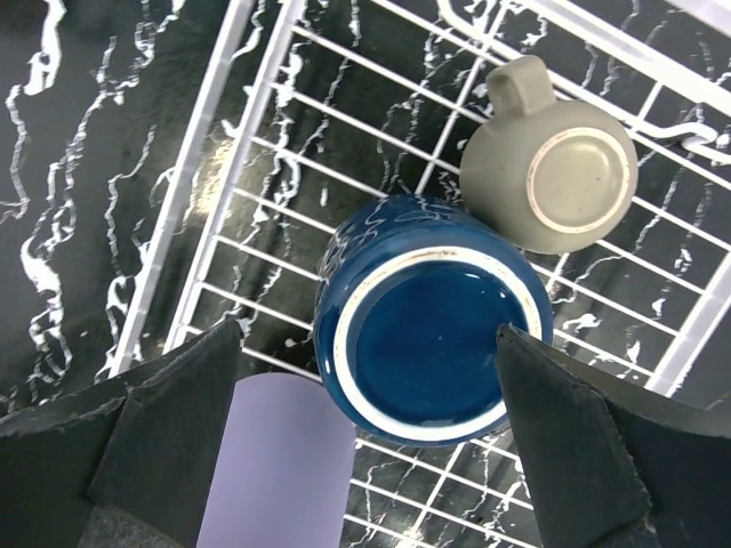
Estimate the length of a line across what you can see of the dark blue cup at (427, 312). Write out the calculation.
Real size: about 8.1 cm
Endpoints: (360, 427), (480, 224)
Size in the image = sqrt((480 - 360)^2 + (427 - 224)^2) = 236 px
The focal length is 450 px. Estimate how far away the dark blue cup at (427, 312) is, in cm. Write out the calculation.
Depth = focal length * real size / size in the image = 450 * 8.1 / 236 = 15.4 cm
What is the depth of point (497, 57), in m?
0.246
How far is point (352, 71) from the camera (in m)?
0.247
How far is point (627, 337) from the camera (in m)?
0.292
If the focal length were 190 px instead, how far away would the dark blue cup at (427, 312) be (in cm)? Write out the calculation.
Depth = focal length * real size / size in the image = 190 * 8.1 / 236 = 6.5 cm
